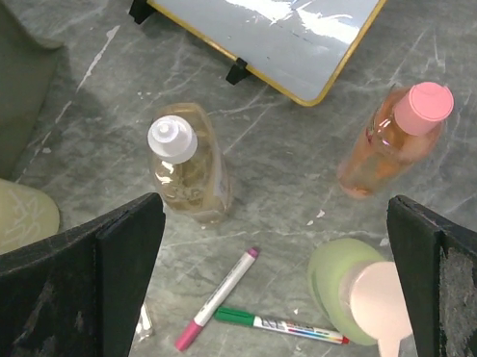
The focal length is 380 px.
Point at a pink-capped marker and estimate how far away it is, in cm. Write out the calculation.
Pixel: (231, 278)
Opposite edges: (178, 348), (255, 248)
Span in the image = √((255 − 178)² + (348 − 248)²) = 126 px
True span ≈ 12.3 cm
Depth = focal length × true span ÷ span in the image = 380 × 12.3 ÷ 126 = 37.1 cm
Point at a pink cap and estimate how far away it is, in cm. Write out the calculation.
Pixel: (427, 105)
Opposite edges: (402, 129), (445, 86)
Span in the image = √((445 − 402)² + (129 − 86)²) = 61 px
True span ≈ 4.0 cm
Depth = focal length × true span ÷ span in the image = 380 × 4.0 ÷ 61 = 24.9 cm
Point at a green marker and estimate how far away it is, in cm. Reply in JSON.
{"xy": [229, 316], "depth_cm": 38.6}
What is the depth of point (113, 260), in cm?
10.2
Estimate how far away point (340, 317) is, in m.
0.274
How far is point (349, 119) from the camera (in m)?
0.461
